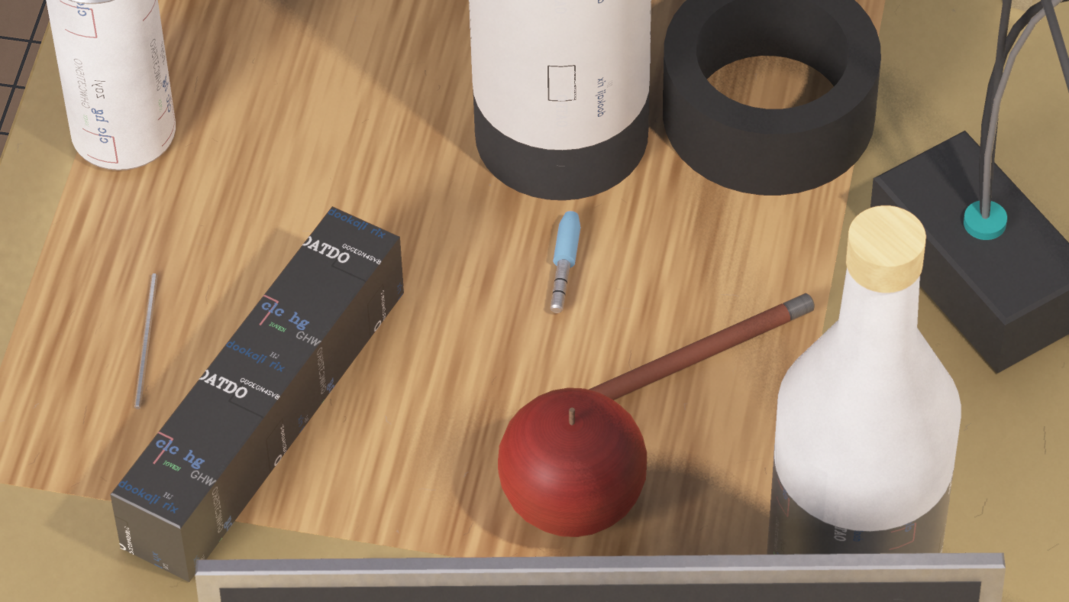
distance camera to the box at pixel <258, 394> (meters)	1.68
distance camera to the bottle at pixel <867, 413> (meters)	1.46
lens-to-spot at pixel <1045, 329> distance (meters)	1.73
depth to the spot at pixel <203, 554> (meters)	1.67
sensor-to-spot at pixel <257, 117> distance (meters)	1.84
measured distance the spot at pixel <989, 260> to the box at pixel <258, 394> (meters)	0.35
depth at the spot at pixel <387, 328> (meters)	1.76
